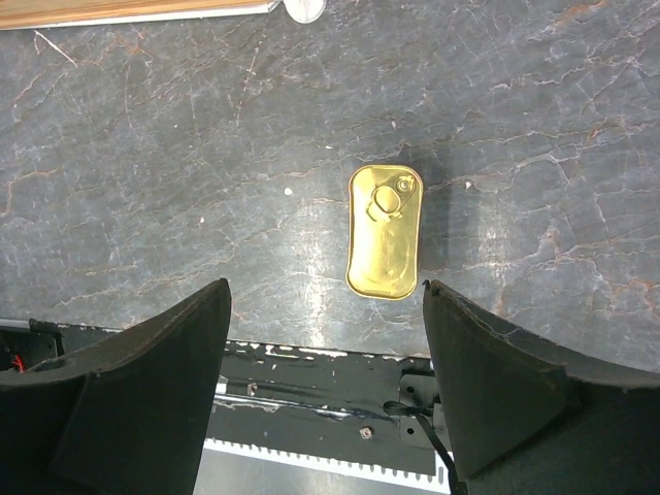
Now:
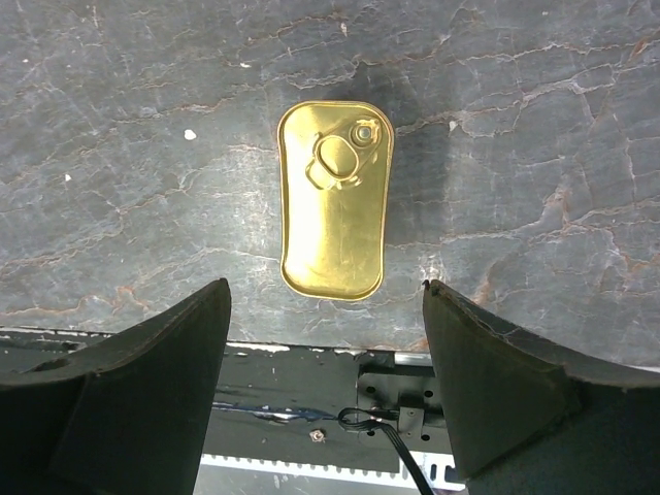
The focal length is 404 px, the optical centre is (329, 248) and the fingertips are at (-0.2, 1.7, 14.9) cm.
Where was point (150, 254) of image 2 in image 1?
[250, 275]
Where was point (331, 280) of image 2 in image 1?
[381, 286]
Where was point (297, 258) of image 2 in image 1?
[357, 269]
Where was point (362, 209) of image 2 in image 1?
[403, 234]
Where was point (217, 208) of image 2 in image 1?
[301, 242]
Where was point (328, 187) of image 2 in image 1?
[380, 219]
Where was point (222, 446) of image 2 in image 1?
[286, 442]
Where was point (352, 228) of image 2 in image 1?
[395, 247]
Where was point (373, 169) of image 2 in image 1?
[410, 208]
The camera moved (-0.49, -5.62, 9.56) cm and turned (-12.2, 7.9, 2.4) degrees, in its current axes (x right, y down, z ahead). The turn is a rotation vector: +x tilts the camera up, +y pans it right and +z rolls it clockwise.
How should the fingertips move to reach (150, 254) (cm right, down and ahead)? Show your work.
In image 1: (250, 275)
Lens distortion: small
Without the rotation = (250, 275) rotated by (12.2, -7.9, -2.4) degrees = (189, 192)
Parallax in y = 192 - 254 = -62 px
Pixels from centre = 192 - 248 = -56 px
Depth = (focal length · move down - pixels from centre · move ahead) / parallax = (404 · (-5.62) - (-56) · 9.56) / (-62) = (-2270.48 - (-535.36)) / (-62) = -1735.12 / (-62) = 28.0 cm
Right of the camera ≈ -12.6 cm
Down from the camera ≈ 0.4 cm
Offset = (right, down, depth) - fingertips = (-12.6, 0.4, 28.0) - (-0.2, 1.7, 14.9) = (-12.4, -1.3, 13.1) cm
Between the fingers? no
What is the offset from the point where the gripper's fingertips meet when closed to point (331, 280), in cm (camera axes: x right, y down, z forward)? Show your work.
In image 1: (381, 286)
Lens distortion: small
Without the rotation = (381, 286) rotated by (12.2, -7.9, -2.4) degrees = (325, 199)
Parallax in y = 199 - 280 = -81 px
Pixels from centre = 199 - 248 = -49 px
Depth = (focal length · move down - pixels from centre · move ahead) / parallax = (404 · (-5.62) - (-49) · 9.56) / (-81) = (-2270.48 - (-468.44)) / (-81) = -1802.04 / (-81) = 22.2 cm
Right of the camera = (x - centre x) · depth / focal length = (331 - 329) · 22.2 / 404 = 0.1 cm
Down from the camera = (y - centre y) · depth / focal length = (280 - 248) · 22.2 / 404 = 1.8 cm
Offset = (right, down, depth) - fingertips = (0.1, 1.8, 22.2) - (-0.2, 1.7, 14.9) = (0.3, 0.1, 7.3) cm
Between the fingers? no
